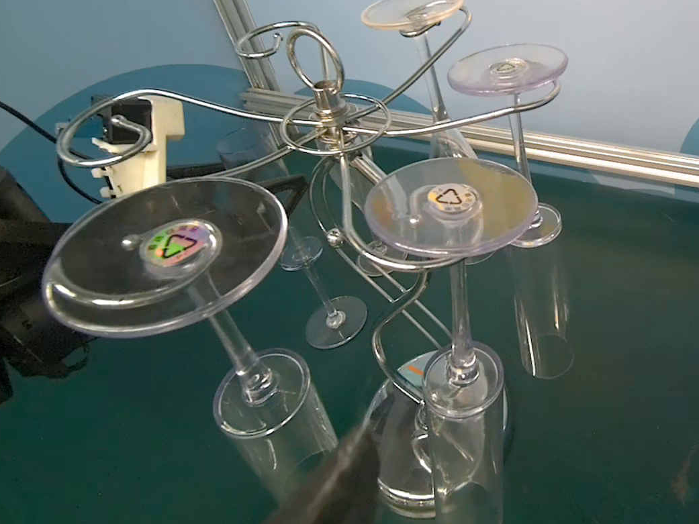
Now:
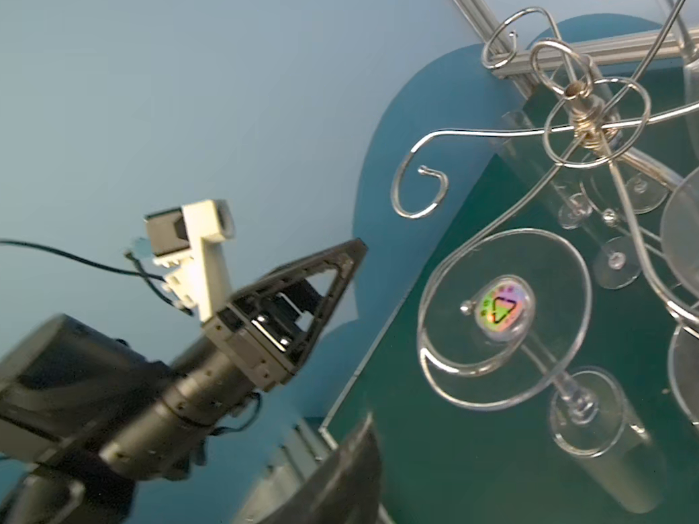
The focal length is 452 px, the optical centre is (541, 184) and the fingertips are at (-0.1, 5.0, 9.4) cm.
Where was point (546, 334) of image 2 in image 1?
[223, 272]
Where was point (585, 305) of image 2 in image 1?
[271, 255]
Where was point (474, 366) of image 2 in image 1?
[117, 297]
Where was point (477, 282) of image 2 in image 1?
[154, 220]
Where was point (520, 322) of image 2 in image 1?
[195, 260]
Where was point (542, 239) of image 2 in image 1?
[247, 190]
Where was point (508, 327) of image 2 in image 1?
[178, 263]
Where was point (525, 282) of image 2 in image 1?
[214, 226]
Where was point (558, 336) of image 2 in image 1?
[236, 274]
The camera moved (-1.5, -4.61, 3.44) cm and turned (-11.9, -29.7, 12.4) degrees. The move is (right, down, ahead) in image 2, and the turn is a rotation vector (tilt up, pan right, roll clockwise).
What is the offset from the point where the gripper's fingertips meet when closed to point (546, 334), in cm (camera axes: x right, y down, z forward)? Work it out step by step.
Match in image 1: (223, 272)
Lens distortion: small
With the camera's turn undone = (223, 272) rotated by (11.9, 29.7, -12.4) degrees = (512, 200)
Disparity in y = 200 - 334 = -134 px
Pixels from centre = 200 - 184 = 16 px
Depth = (focal length * move down - pixels from centre * move ahead) / disparity = (452 * (-4.61) - 16 * 3.44) / (-134) = (-2083.72 - 55.04) / (-134) = -2138.76 / (-134) = 16.0 cm
Right of the camera: about 0.2 cm
Down from the camera: about 5.0 cm
From the fingertips = (right, down, depth) - fingertips = (0.2, 5.0, 16.0) - (-0.1, 5.0, 9.4) = (0.3, 0.0, 6.6) cm
Would the fingertips close on that exact spot? no
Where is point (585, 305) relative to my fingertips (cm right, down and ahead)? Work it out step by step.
Match in image 1: (271, 255)
Lens distortion: small
With the camera's turn undone = (271, 255) rotated by (11.9, 29.7, -12.4) degrees = (541, 180)
Disparity in y = 180 - 305 = -125 px
Pixels from centre = 180 - 184 = -4 px
Depth = (focal length * move down - pixels from centre * move ahead) / disparity = (452 * (-4.61) - (-4) * 3.44) / (-125) = (-2083.72 - (-13.76)) / (-125) = -2069.96 / (-125) = 16.6 cm
Right of the camera: about 1.6 cm
Down from the camera: about 4.2 cm
From the fingertips = (right, down, depth) - fingertips = (1.6, 4.2, 16.6) - (-0.1, 5.0, 9.4) = (1.7, -0.8, 7.2) cm
Would the fingertips close on that exact spot? no
